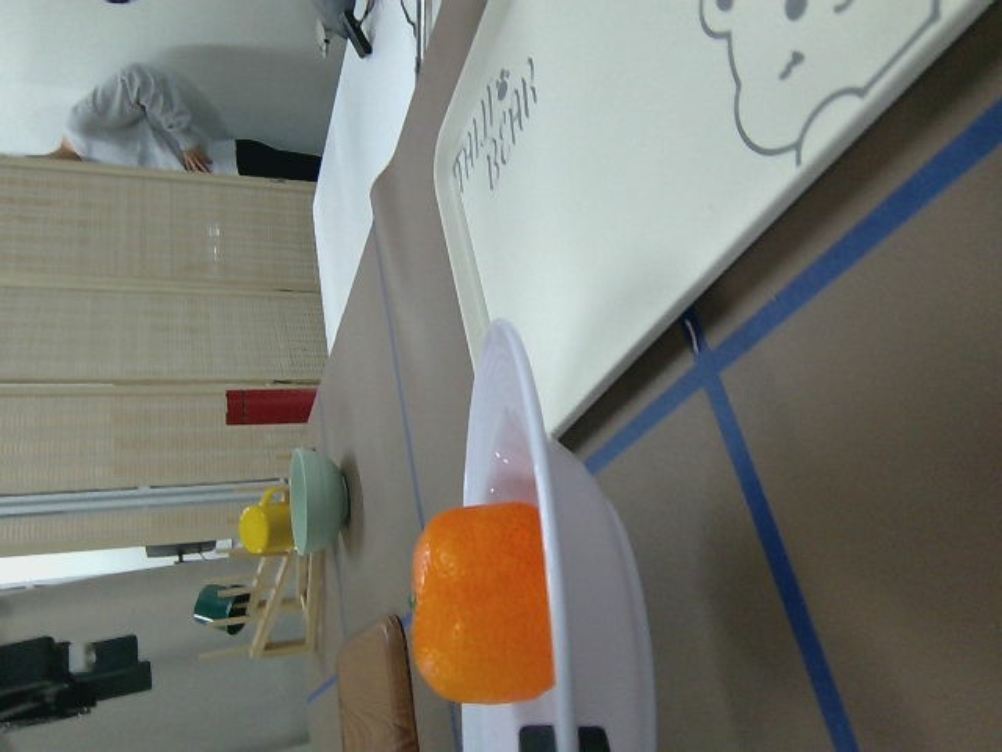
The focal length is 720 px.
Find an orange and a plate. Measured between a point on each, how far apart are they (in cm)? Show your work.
Orange: at (481, 646), depth ≈ 19.4 cm
Plate: at (603, 688), depth ≈ 15.2 cm
Offset in the image plane ≈ 2.8 cm
Depth offset = 19.4 - 15.2 = 4.2 cm
Total distance = √(offset in the image plane² + depth offset²) = √(2.8² + 4.2²) = 5.0 cm
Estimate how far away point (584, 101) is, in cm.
36.6
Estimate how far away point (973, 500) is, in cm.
19.1
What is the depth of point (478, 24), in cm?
49.4
